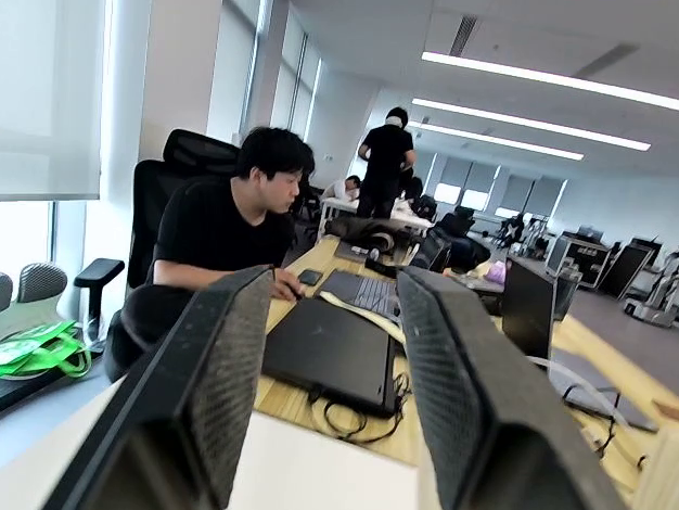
The image puts the black laptop @ (328, 349) at a depth of 62.7 centimeters.
From the viewpoint of this photo, pixel (53, 120) is 120.9 centimeters away.
Between pixel (248, 397) and pixel (21, 58), the lens is nearest to pixel (248, 397).
Between pixel (433, 311) and pixel (309, 301), the one lying at greater depth is pixel (309, 301).
Between pixel (662, 460) and pixel (629, 416), the greater distance from the camera belongs to pixel (629, 416).
The straight-line distance between the black laptop @ (328, 349) and pixel (53, 120) is 136.1 centimeters.
